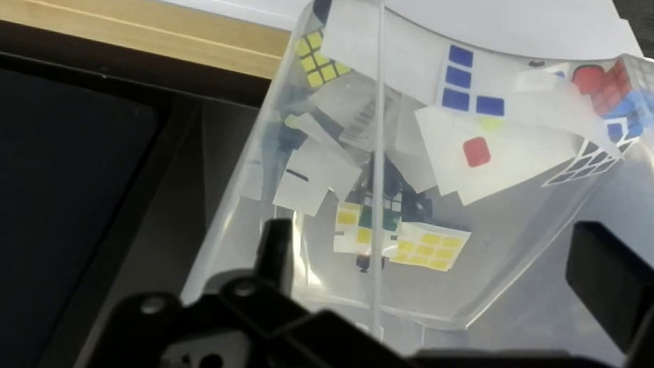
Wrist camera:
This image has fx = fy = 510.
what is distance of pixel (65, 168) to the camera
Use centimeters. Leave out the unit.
34.5
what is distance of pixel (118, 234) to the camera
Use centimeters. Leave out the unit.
30.8
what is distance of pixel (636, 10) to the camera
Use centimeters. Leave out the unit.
124.2
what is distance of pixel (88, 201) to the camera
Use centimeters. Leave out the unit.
33.2
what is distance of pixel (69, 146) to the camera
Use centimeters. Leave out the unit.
35.7
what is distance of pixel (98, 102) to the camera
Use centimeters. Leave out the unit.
38.7
